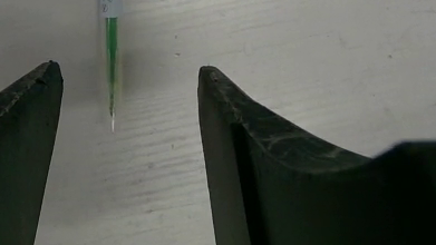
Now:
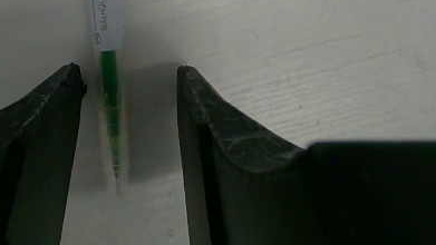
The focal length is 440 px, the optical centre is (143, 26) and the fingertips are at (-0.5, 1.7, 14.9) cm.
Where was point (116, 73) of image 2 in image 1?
[116, 36]
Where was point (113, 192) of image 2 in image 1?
[108, 128]
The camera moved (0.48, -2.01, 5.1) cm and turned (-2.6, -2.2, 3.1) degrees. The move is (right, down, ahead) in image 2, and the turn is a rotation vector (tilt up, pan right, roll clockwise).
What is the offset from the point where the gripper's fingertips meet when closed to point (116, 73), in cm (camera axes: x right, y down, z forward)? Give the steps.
In image 1: (116, 36)
Lens distortion: small
Without the rotation = (116, 36) rotated by (2.6, 2.2, -3.1) degrees = (133, 17)
Parallax in y = 17 - 73 = -56 px
Pixels from centre = 17 - 26 = -9 px
Depth = (focal length * move down - pixels from centre * move ahead) / parallax = (440 * (-2.01) - (-9) * 5.1) / (-56) = (-884.4 - (-45.9)) / (-56) = -838.5 / (-56) = 15.0 cm
Right of the camera = (x - centre x) * depth / focal length = (116 - 143) * 15.0 / 440 = -0.9 cm
Down from the camera = (y - centre y) * depth / focal length = (73 - 26) * 15.0 / 440 = 1.6 cm
Offset = (right, down, depth) - fingertips = (-0.9, 1.6, 15.0) - (-0.5, 1.7, 14.9) = (-0.4, -0.1, 0.1) cm
Between the fingers? yes
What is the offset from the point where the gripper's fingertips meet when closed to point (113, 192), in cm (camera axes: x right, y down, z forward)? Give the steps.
In image 1: (108, 128)
Lens distortion: small
Without the rotation = (108, 128) rotated by (2.6, 2.2, -3.1) degrees = (130, 108)
Parallax in y = 108 - 192 = -84 px
Pixels from centre = 108 - 26 = 82 px
Depth = (focal length * move down - pixels from centre * move ahead) / parallax = (440 * (-2.01) - 82 * 5.1) / (-84) = (-884.4 - 418.2) / (-84) = -1302.6 / (-84) = 15.5 cm
Right of the camera = (x - centre x) * depth / focal length = (113 - 143) * 15.5 / 440 = -1.1 cm
Down from the camera = (y - centre y) * depth / focal length = (192 - 26) * 15.5 / 440 = 5.8 cm
Offset = (right, down, depth) - fingertips = (-1.1, 5.8, 15.5) - (-0.5, 1.7, 14.9) = (-0.6, 4.1, 0.6) cm
Between the fingers? no
